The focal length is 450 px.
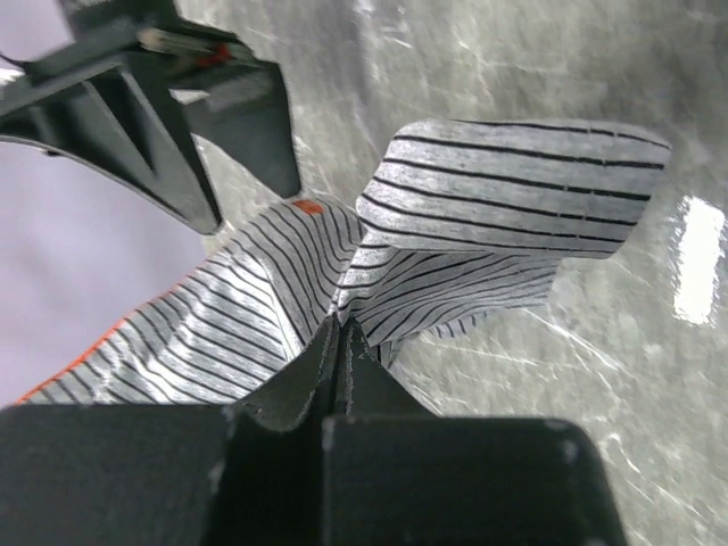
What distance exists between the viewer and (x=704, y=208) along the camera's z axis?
190mm

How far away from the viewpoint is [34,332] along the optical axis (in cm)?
56.6

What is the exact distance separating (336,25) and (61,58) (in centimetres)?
18.4

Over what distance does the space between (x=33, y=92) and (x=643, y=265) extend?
288 mm

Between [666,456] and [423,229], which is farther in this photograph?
[666,456]

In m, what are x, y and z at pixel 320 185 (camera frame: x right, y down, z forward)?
(-0.037, -0.080, 0.396)

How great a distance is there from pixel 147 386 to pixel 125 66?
133mm

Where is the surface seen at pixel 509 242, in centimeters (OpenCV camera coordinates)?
(4.2, -0.9, 12.7)

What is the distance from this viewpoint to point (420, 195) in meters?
0.123

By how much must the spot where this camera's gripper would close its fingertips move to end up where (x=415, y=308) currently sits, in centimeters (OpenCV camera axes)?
(2.6, -0.5, 2.2)

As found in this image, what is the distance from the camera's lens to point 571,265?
0.799ft

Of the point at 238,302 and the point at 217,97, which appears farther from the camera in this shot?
the point at 217,97

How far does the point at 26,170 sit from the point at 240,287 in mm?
500

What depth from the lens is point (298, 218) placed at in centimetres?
21.2

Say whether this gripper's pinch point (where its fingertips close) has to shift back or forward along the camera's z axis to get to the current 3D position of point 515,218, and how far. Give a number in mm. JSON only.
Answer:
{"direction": "back", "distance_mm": 27}

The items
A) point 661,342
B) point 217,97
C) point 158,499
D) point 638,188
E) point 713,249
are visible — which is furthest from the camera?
point 217,97

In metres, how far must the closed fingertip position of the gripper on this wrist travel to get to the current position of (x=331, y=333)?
0.023

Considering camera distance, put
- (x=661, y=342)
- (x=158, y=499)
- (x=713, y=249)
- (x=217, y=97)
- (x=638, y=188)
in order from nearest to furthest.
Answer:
(x=158, y=499)
(x=638, y=188)
(x=713, y=249)
(x=661, y=342)
(x=217, y=97)

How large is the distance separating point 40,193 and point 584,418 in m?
0.626

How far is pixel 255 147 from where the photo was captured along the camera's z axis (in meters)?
0.288

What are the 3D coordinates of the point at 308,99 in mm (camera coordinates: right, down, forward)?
(-45, -147, 370)

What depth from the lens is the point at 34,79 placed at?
7.45 inches

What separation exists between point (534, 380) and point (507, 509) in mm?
283

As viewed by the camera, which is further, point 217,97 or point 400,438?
point 217,97

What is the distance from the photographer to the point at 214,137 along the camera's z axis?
0.963 ft

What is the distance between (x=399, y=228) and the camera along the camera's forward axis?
0.127m

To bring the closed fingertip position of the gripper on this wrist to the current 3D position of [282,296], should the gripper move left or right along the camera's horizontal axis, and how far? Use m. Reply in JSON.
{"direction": "left", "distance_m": 0.028}
